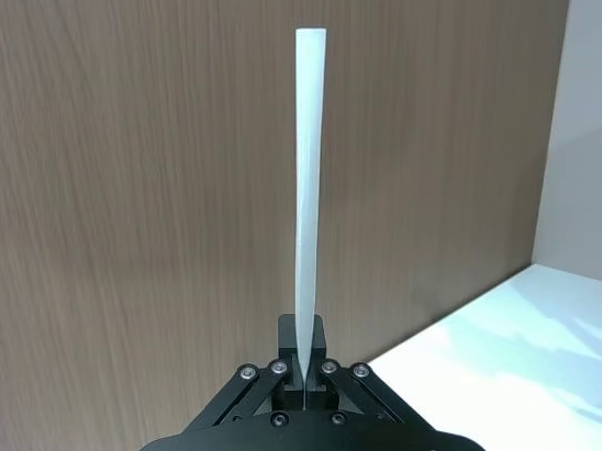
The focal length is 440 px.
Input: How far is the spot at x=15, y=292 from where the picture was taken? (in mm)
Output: 230 mm
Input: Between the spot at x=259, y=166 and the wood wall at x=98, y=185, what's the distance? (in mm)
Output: 116 mm
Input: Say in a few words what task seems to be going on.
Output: Holding up a thin white strip
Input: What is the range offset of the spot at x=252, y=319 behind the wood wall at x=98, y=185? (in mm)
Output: 102 mm
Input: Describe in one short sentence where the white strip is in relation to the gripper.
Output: The white strip is between the jaws of the black gripper.
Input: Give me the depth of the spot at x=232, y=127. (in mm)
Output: 299 mm
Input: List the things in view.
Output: A black gripper, a long thin white strip, a brown wood-grain panel, a pale wall and a white surface are in view.
